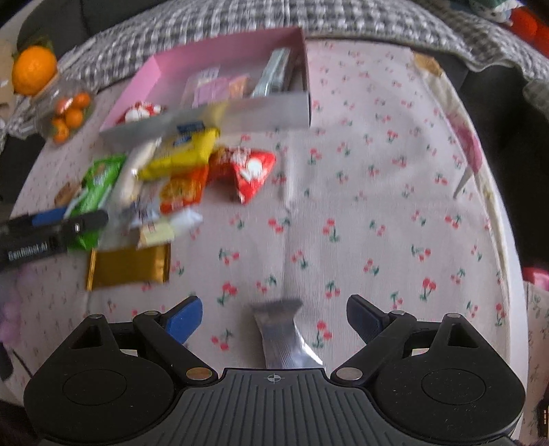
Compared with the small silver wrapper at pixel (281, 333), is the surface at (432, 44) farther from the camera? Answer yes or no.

yes

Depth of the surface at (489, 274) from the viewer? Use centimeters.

The surface at (489, 274) sits about 15.6cm away.

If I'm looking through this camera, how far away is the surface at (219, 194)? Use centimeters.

About 22.3cm.

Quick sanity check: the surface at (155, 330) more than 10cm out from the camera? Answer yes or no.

no

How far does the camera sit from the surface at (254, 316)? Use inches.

7.0in from the camera.

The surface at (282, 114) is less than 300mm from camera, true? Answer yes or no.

yes

